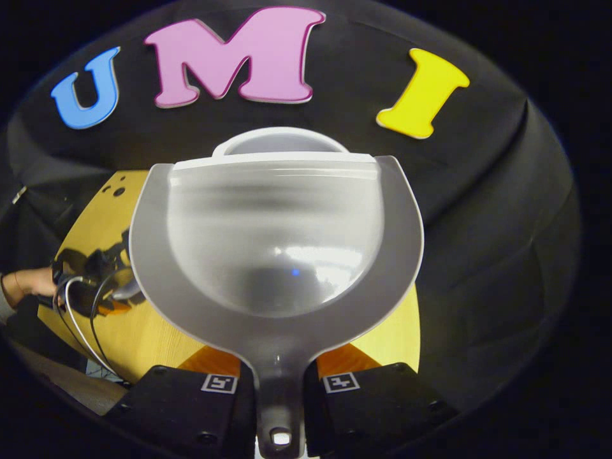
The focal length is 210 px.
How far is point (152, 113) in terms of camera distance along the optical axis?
303 mm

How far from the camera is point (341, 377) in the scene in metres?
0.06

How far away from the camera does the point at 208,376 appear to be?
5.5 centimetres

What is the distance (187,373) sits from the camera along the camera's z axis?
0.05 m

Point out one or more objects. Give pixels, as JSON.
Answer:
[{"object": "dustpan", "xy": [277, 242]}]

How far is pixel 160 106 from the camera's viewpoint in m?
0.30

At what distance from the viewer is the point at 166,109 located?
0.31 metres
